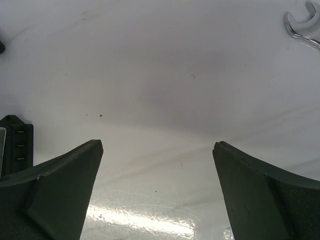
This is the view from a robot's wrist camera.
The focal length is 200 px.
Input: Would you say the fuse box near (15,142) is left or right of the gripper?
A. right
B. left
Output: B
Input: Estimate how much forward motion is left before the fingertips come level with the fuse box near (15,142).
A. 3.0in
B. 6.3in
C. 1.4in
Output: C
